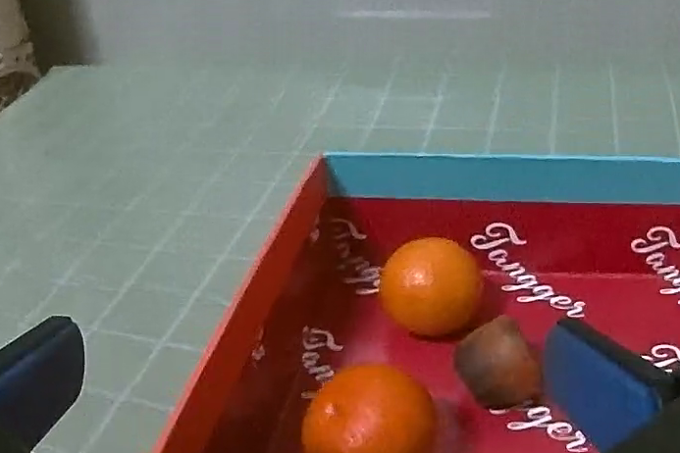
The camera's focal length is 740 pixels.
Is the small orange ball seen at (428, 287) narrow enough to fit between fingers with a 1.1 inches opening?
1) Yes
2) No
2) No

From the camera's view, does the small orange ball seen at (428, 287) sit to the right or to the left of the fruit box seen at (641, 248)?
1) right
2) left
2) left

